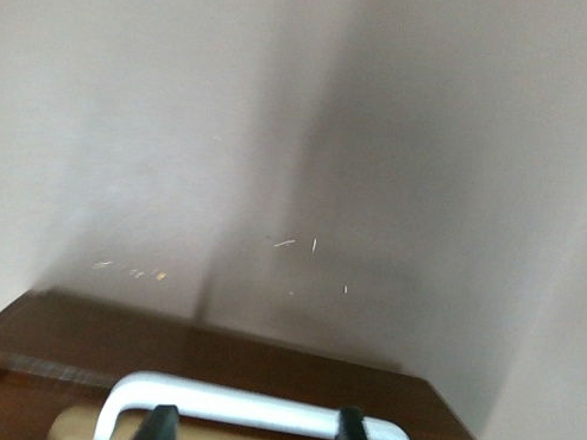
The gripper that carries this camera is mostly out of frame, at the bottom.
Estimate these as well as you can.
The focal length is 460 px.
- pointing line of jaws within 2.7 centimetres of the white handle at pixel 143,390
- No
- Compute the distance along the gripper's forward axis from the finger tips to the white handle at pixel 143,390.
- Roughly 6 centimetres
